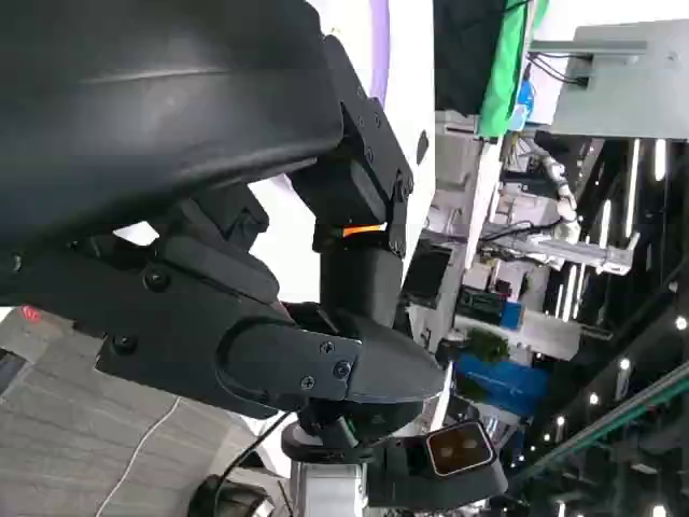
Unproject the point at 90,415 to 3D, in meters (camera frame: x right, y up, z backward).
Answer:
(-0.710, -0.427, -1.149)

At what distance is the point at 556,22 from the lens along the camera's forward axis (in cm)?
192.0

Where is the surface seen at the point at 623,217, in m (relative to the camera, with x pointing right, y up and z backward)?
(2.943, 0.465, -4.518)

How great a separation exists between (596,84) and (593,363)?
12.661 ft

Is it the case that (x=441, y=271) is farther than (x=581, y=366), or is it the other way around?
(x=581, y=366)

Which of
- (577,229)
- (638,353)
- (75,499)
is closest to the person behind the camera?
(75,499)

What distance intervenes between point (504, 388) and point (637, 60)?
13.691ft

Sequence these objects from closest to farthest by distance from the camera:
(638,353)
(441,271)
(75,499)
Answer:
(75,499) < (441,271) < (638,353)

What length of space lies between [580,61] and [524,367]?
4.077 m

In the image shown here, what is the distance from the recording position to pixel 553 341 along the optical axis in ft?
15.294

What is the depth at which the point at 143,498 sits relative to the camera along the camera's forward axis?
1408 mm

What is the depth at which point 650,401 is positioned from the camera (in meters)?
3.129

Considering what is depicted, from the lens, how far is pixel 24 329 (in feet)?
3.074

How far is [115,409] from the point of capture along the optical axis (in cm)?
122.5

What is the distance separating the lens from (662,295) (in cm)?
357.8

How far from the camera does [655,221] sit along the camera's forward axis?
427.4cm

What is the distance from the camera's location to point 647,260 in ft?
13.729

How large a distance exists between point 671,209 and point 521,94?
11.905 ft

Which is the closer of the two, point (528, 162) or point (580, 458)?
point (528, 162)

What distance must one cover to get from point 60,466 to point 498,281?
15.348 ft

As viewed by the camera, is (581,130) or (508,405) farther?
(508,405)

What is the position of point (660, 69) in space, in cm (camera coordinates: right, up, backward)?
(98.7, 60.9, -133.3)

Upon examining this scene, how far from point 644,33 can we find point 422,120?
1.279 metres
